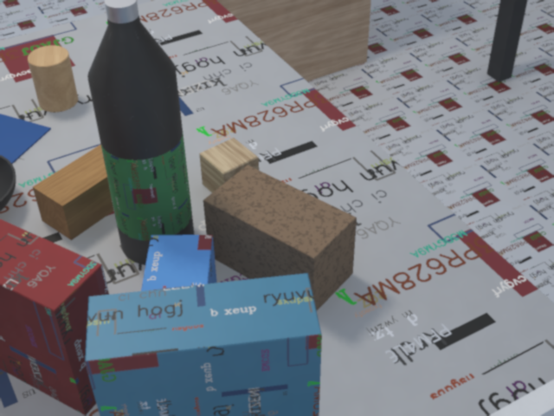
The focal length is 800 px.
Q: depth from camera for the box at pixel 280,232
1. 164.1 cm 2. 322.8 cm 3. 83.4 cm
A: 3
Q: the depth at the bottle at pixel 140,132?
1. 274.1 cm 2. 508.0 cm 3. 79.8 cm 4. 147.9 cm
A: 3
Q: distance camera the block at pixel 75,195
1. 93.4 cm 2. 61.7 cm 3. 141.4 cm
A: 1
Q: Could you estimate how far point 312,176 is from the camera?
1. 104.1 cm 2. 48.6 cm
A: 1
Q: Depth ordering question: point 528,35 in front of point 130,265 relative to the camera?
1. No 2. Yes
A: 1
